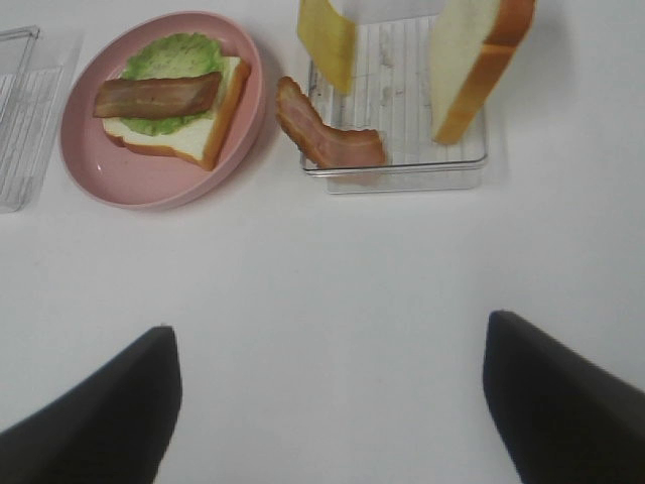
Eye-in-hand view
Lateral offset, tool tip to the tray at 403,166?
2.4 in to the right.
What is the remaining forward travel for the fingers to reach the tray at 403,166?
9.4 in.
